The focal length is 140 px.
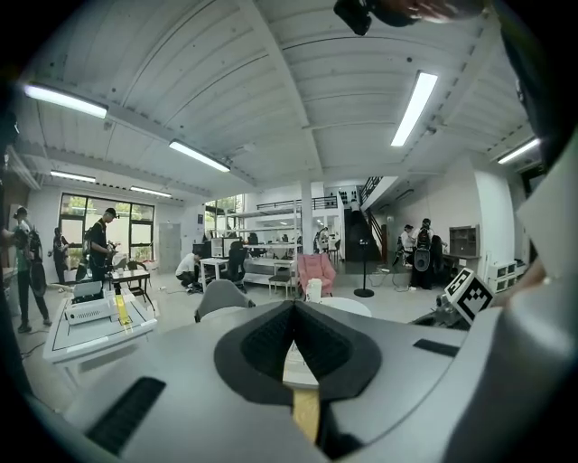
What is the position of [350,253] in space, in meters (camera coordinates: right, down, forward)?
(2.101, 0.732, 4.562)

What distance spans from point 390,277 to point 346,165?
2796mm

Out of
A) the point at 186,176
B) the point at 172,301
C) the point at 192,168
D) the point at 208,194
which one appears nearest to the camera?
the point at 172,301

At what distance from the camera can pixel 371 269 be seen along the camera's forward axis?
3219 mm

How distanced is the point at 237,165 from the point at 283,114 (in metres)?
1.696

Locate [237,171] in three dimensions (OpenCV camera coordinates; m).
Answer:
(-1.293, -1.499, 3.043)

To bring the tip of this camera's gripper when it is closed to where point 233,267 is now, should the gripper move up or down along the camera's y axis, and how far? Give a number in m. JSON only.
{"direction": "down", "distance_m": 0.642}

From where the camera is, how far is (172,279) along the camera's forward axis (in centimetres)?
320.9

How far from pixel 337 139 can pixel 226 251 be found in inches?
120.02

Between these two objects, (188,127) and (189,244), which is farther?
(189,244)

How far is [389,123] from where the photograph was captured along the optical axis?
4.867 feet

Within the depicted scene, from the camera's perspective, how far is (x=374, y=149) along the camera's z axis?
86.99 inches

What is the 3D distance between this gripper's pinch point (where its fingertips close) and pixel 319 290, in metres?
0.993

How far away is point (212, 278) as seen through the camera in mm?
3086

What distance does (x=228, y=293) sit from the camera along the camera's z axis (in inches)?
46.52

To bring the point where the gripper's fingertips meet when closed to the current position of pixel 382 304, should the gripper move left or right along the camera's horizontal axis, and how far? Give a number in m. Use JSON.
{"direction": "right", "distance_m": 1.599}

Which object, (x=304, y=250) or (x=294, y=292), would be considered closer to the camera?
(x=294, y=292)

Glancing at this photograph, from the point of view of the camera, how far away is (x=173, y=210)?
394.3 cm

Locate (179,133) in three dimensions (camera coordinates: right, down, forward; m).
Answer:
(-1.812, -1.615, 1.549)

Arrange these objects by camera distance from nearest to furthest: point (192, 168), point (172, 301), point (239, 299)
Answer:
1. point (239, 299)
2. point (172, 301)
3. point (192, 168)

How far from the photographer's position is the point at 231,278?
261.3 cm

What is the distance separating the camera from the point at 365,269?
2.524 meters

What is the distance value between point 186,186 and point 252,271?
10.820 feet

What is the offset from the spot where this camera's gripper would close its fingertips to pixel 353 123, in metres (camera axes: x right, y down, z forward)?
(0.887, -1.626, 1.443)

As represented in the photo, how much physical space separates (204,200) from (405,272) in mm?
6385

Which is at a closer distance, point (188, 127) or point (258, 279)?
point (188, 127)

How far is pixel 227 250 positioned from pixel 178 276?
5.534 ft
